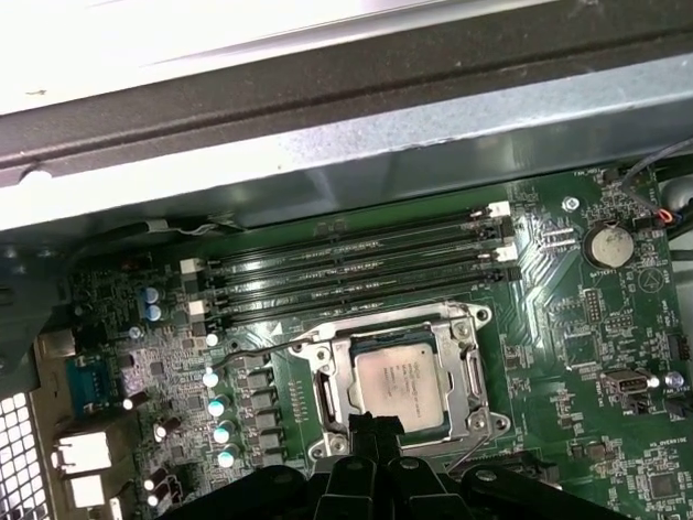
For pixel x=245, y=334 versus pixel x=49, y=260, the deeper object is pixel x=245, y=334.
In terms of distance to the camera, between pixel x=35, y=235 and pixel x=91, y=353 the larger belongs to pixel x=91, y=353.
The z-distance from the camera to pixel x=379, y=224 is 22 cm.
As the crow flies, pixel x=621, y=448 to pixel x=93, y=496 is 26 cm.
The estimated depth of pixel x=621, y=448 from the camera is 21 cm.
